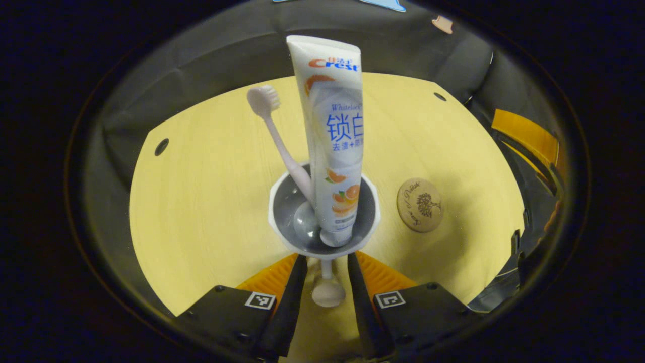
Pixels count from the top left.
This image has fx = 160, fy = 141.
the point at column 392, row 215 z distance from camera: 230 mm
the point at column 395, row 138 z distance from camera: 289 mm
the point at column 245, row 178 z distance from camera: 243 mm
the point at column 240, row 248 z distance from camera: 199 mm
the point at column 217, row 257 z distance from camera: 188 mm
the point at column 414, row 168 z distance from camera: 264 mm
